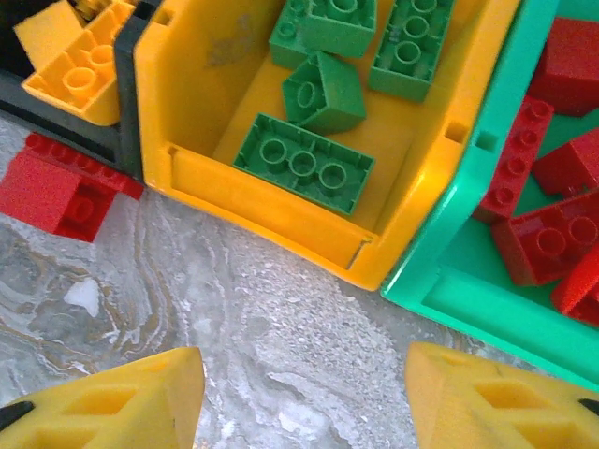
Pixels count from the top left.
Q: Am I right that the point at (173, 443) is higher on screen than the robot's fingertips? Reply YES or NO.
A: NO.
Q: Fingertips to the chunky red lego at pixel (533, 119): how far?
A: That's about 16.3 centimeters.
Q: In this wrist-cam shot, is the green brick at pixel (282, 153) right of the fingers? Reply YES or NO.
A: NO
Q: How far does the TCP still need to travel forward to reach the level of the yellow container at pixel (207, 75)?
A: Still 11.4 centimeters.
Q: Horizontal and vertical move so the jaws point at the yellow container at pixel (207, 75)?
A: Needs 4.4 centimeters to the left and 6.3 centimeters up to point at the yellow container at pixel (207, 75).
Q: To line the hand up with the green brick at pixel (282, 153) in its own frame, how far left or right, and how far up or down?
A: To line the gripper up with the green brick at pixel (282, 153) in its own frame, it should move 1.0 centimeters to the left and 2.4 centimeters up.
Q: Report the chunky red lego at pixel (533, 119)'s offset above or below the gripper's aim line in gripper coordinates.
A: The up/down offset of the chunky red lego at pixel (533, 119) from the tool axis, in gripper coordinates, is 4.4 centimeters up.
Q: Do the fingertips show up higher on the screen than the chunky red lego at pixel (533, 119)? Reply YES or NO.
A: NO.
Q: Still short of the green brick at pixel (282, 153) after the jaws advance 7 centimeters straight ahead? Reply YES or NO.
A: YES
